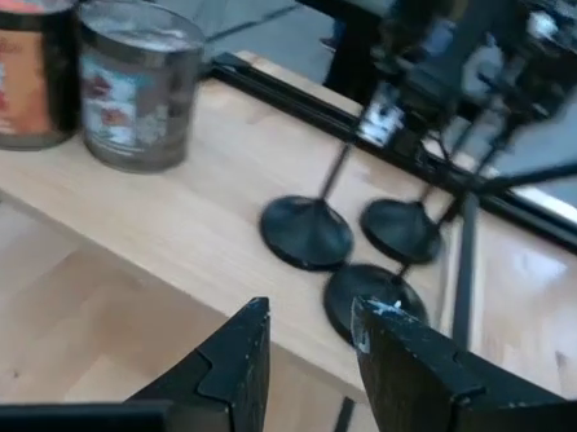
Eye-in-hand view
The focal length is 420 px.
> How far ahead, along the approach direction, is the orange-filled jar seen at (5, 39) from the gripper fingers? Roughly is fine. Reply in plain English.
Counting only the direction the gripper points, the orange-filled jar seen at (5, 39) is ahead of the jaw tips by 0.15 m.
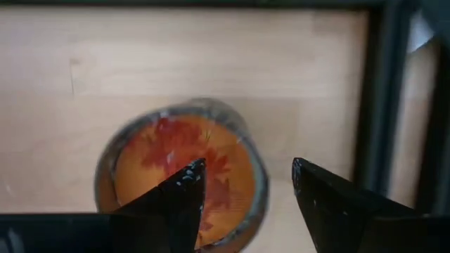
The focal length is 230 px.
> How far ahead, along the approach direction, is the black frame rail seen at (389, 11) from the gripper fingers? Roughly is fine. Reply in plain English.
Counting only the direction the gripper points, the black frame rail seen at (389, 11) is ahead of the jaw tips by 0.08 m.
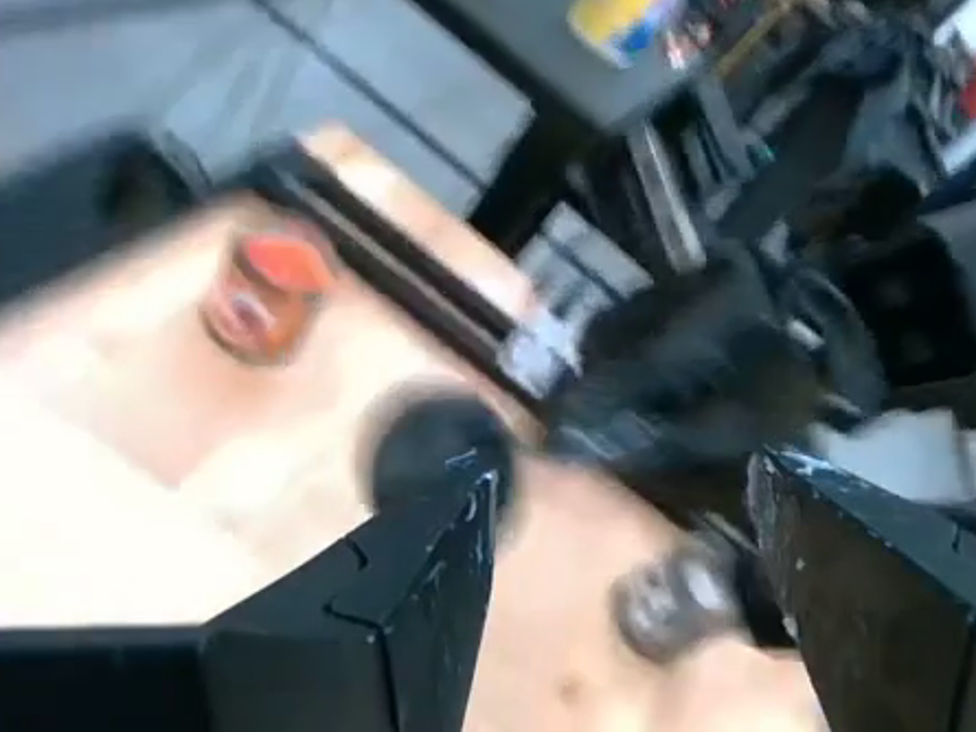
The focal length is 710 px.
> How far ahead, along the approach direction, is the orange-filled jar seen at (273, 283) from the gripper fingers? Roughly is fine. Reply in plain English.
Counting only the direction the gripper points, the orange-filled jar seen at (273, 283) is ahead of the jaw tips by 0.38 m.
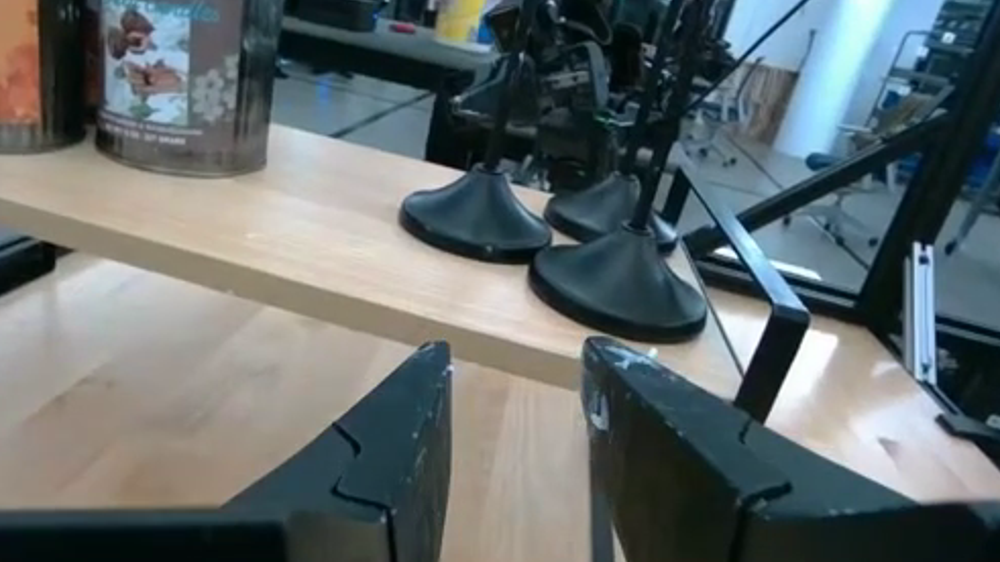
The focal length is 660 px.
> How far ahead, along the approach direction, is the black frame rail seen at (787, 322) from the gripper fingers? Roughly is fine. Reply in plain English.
Counting only the direction the gripper points, the black frame rail seen at (787, 322) is ahead of the jaw tips by 0.07 m.
